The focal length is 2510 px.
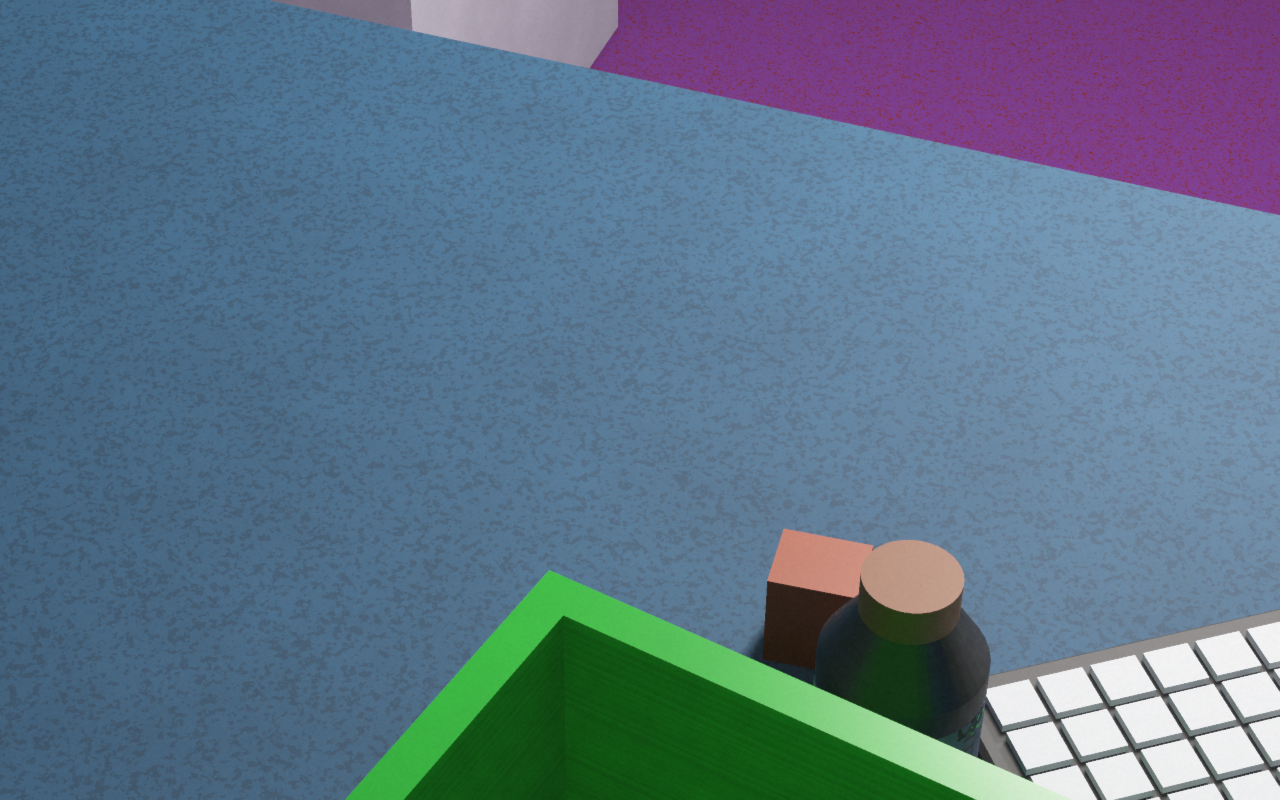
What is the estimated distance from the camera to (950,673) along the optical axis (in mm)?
729

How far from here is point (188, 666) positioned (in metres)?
0.841

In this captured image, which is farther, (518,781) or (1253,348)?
(1253,348)

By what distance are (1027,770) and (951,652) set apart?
80mm

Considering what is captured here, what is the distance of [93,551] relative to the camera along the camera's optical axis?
882mm

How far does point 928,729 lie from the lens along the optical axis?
73.2 cm

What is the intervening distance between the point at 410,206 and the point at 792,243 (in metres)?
0.159

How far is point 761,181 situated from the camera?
1.051 m

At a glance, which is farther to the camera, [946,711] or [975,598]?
[975,598]

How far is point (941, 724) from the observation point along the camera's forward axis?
2.404ft

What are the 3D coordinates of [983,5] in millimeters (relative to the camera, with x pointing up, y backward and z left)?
(380, -2414, -331)

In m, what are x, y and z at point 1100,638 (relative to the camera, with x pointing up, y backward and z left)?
(-0.081, -0.855, -0.157)

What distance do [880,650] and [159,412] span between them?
13.13 inches

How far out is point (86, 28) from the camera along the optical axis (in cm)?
113.4

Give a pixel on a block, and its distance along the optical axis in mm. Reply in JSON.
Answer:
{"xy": [807, 593], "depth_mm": 820}

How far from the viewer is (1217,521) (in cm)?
89.9

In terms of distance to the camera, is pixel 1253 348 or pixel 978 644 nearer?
pixel 978 644

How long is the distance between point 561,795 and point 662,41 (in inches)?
68.96
